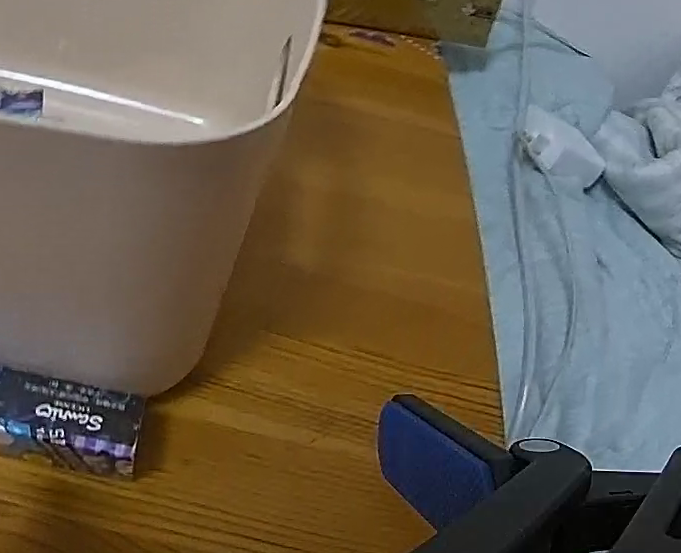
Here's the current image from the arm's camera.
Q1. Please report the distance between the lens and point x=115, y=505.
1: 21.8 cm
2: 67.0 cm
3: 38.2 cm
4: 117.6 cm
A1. 1

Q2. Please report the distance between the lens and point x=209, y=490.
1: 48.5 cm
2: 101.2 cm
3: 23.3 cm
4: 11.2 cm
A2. 3

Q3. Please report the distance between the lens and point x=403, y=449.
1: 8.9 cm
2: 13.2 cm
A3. 2

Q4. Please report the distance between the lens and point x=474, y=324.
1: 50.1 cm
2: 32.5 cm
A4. 2

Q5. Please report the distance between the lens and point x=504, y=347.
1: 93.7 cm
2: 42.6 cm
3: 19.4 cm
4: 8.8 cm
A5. 2

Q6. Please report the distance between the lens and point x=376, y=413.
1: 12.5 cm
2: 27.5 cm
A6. 2

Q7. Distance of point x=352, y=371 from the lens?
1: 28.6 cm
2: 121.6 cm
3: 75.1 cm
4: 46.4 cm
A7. 1

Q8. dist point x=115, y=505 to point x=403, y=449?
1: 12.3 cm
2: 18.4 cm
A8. 1

